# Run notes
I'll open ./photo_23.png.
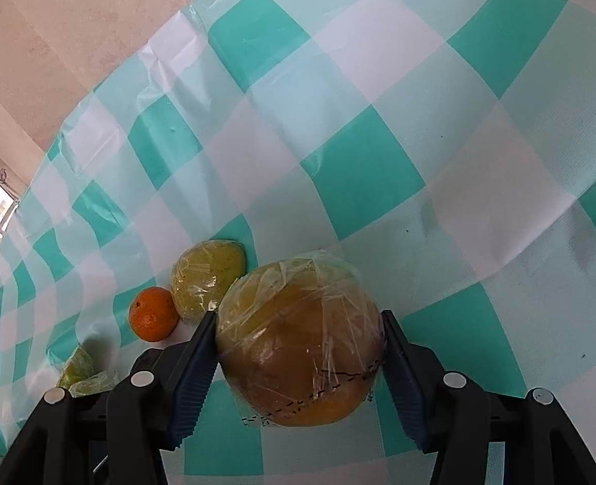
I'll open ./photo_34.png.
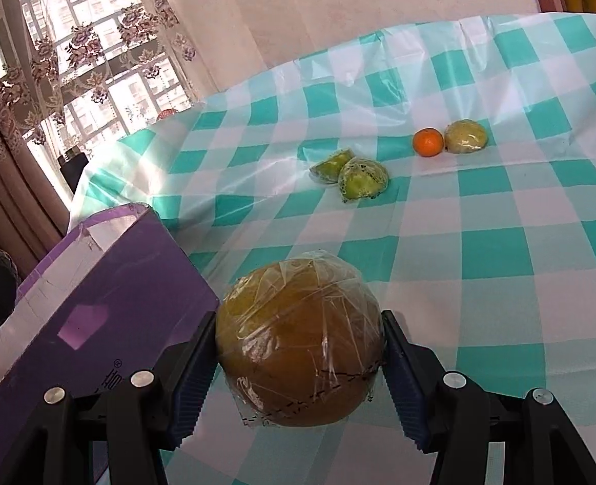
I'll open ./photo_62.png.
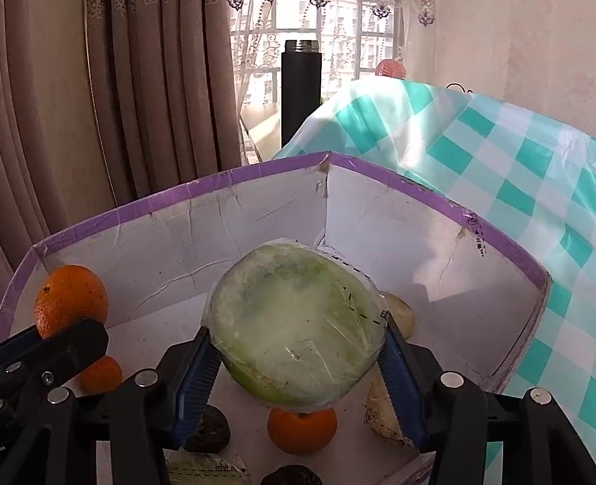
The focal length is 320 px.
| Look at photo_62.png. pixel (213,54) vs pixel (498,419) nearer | Pixel (498,419) |
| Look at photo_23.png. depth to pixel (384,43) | 14.6 centimeters |
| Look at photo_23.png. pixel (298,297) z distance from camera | 9.5 centimeters |
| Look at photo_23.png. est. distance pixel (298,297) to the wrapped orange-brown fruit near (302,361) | 1.9 centimeters |
